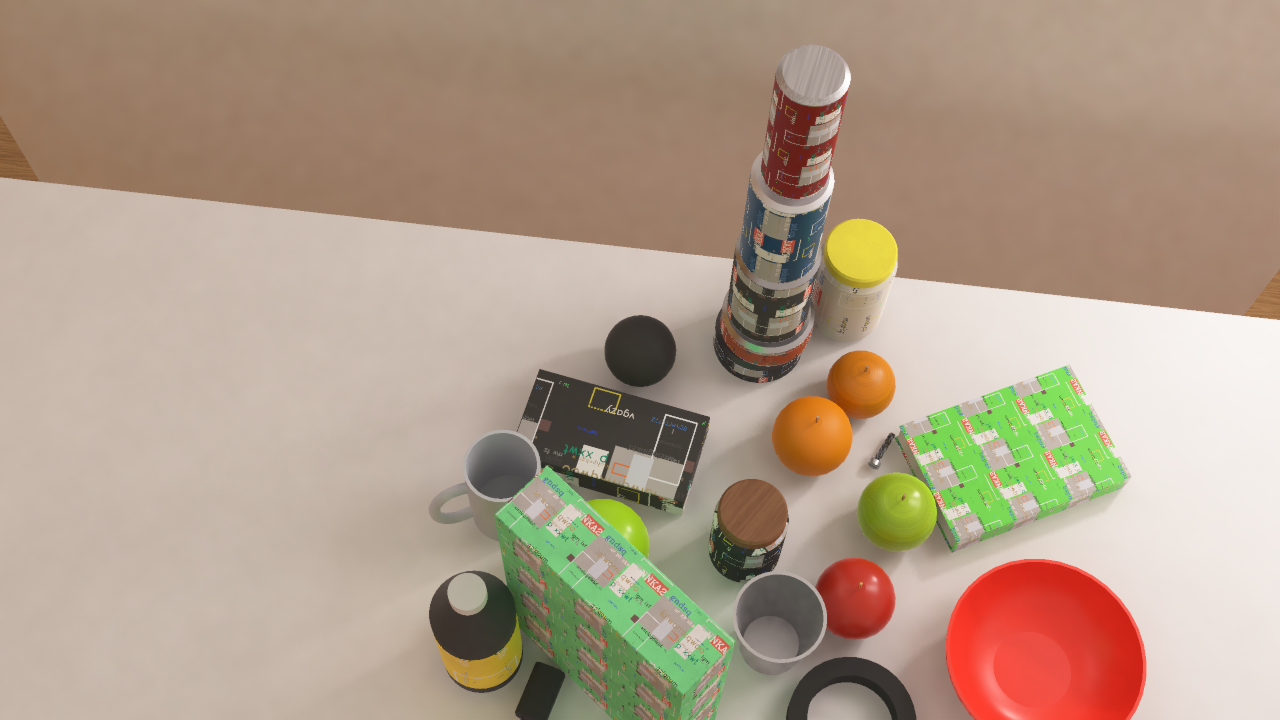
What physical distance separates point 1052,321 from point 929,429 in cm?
18.5

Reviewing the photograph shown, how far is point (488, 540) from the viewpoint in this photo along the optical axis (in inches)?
56.91

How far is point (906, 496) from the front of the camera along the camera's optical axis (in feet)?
4.600

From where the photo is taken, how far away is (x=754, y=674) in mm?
1397

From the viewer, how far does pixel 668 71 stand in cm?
163.9

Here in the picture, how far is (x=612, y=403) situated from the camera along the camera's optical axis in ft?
4.817

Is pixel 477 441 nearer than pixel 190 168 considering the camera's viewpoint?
Yes

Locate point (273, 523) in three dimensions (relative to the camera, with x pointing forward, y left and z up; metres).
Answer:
(1.449, 0.329, -0.147)

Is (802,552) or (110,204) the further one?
(110,204)

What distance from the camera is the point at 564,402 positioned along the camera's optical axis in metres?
1.468

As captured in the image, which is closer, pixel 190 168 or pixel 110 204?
pixel 110 204

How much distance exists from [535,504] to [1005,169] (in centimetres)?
79.0

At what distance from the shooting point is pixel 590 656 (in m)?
1.260

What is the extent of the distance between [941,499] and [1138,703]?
9.41 inches

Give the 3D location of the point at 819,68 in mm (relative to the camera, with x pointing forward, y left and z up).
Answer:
(1144, -127, 207)

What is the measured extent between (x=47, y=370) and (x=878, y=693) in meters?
0.818

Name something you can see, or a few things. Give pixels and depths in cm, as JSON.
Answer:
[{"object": "book", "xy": [1012, 457], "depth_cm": 146.0}, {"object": "jar", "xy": [748, 530], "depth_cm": 134.5}]

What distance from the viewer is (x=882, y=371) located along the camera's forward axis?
4.803 feet
